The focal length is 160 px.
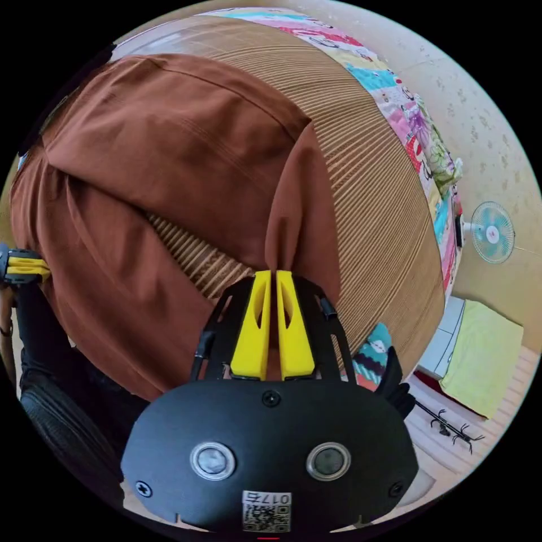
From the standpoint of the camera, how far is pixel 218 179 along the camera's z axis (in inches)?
7.84

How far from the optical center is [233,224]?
223 millimetres

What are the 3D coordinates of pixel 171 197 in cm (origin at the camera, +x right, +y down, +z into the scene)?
(-14.0, -11.1, 17.9)

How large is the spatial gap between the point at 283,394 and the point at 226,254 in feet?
0.750

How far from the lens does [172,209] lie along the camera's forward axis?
183 millimetres

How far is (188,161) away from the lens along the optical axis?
17.5cm

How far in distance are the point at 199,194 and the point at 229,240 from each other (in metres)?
0.082

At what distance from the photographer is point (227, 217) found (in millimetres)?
217

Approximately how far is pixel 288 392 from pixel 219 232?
0.732ft

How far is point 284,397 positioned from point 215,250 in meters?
0.232

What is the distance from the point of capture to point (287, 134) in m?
0.213

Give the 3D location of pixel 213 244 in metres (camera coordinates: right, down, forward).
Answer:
(-0.092, -0.051, 0.236)

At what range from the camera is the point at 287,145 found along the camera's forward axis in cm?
22.0

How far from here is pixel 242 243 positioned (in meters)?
0.237

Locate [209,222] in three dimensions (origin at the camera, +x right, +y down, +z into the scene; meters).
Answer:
(-0.091, -0.080, 0.212)

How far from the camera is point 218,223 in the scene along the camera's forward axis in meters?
0.217
